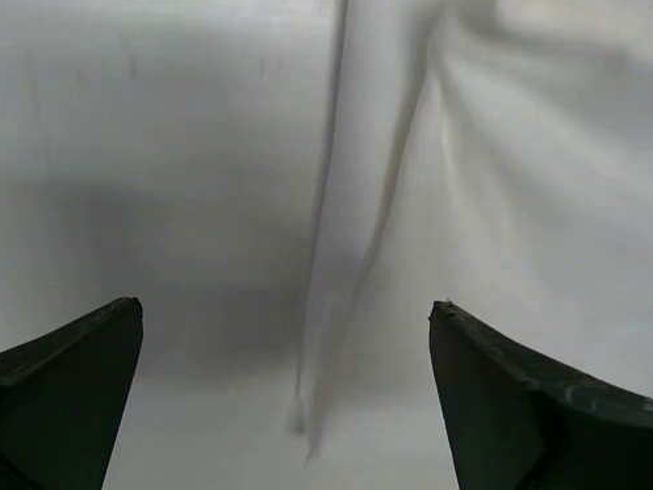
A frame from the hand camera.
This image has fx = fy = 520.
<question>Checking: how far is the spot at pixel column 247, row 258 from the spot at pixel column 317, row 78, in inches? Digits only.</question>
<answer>2.9</answer>
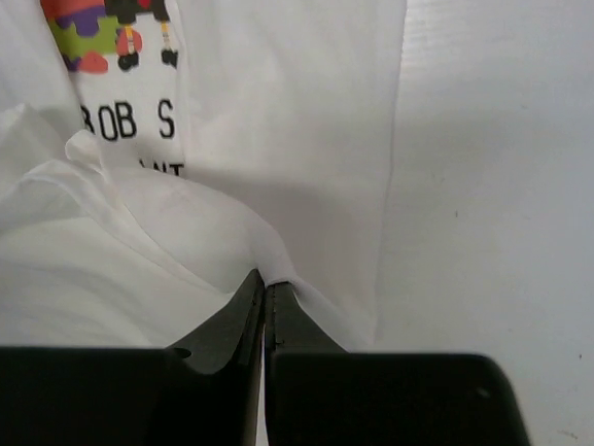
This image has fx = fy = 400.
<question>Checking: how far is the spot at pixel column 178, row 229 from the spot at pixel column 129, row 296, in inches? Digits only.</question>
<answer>3.4</answer>
